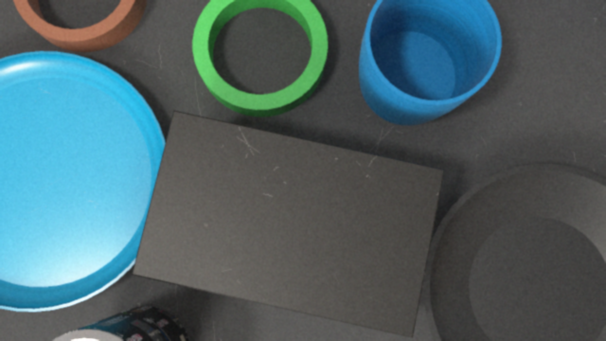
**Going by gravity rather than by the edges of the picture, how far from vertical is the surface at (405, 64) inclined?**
90 deg

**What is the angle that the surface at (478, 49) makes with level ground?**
88 deg

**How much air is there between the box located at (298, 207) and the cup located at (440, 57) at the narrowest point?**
4 cm

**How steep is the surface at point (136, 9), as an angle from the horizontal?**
90 deg

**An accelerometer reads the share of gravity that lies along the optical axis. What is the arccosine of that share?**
7 deg

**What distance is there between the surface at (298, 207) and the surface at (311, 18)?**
16 cm

